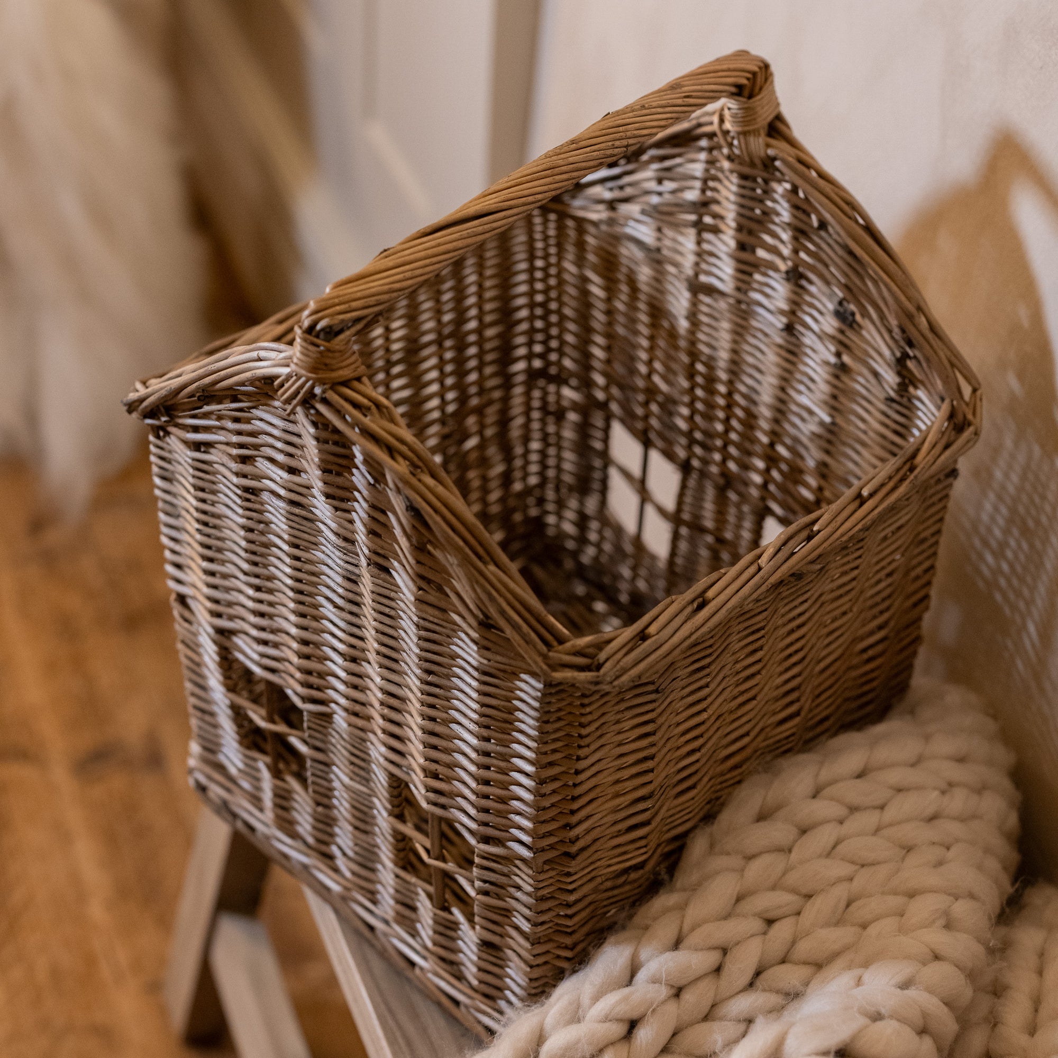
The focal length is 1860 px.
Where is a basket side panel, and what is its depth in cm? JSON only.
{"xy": [358, 694], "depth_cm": 88.2}
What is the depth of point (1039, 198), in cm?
94.4
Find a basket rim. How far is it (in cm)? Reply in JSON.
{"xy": [493, 217], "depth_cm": 82.1}
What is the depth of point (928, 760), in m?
0.93
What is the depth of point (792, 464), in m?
1.11
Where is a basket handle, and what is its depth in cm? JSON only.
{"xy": [512, 203], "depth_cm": 82.7}
